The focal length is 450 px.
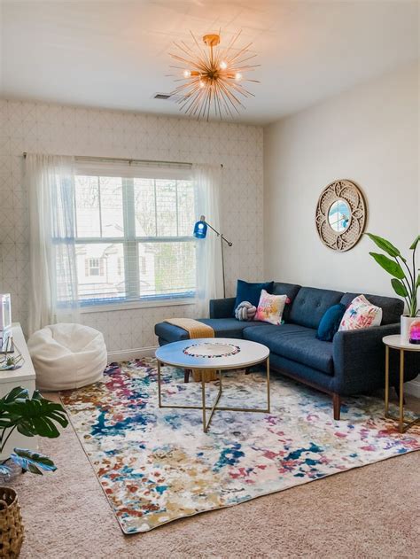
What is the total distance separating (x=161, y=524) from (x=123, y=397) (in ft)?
5.98

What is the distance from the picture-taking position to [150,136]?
16.7 feet

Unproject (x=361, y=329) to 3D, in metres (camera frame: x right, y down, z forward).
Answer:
(1.11, 0.37, 3.30)

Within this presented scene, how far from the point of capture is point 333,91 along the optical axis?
4371mm

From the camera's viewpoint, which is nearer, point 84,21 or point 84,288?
point 84,21

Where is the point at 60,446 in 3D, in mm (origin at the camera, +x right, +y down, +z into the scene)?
(-983, 1097, 2980)

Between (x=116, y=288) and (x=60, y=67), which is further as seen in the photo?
(x=116, y=288)

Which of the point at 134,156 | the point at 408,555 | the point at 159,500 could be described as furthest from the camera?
the point at 134,156

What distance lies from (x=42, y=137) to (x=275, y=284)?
2.92 meters

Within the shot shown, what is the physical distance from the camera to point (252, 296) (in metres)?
5.05

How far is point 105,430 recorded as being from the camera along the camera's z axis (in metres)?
3.20

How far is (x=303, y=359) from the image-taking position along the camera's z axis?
3621 mm

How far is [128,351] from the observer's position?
5098mm

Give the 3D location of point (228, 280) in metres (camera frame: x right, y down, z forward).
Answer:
(0.23, 0.01, 5.65)

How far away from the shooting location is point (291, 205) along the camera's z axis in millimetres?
5297

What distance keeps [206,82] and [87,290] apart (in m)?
2.56

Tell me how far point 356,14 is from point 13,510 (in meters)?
3.27

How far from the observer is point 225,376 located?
4406 millimetres

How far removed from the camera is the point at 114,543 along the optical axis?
2002mm

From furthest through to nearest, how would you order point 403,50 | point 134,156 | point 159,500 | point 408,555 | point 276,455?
point 134,156 → point 403,50 → point 276,455 → point 159,500 → point 408,555

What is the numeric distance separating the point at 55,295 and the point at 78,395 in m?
1.17

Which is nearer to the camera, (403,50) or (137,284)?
(403,50)

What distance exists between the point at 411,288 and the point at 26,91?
387 centimetres
